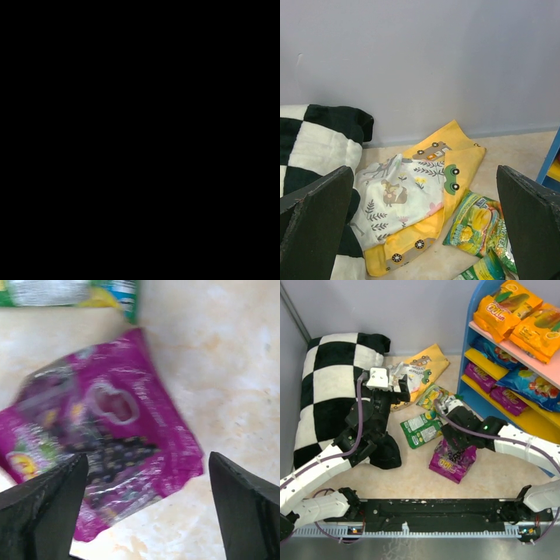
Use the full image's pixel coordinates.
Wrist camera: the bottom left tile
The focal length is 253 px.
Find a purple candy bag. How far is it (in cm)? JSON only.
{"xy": [105, 425], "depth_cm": 18.7}
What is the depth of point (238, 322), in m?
0.24
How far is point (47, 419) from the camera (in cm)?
18.5
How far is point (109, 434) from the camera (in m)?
0.19
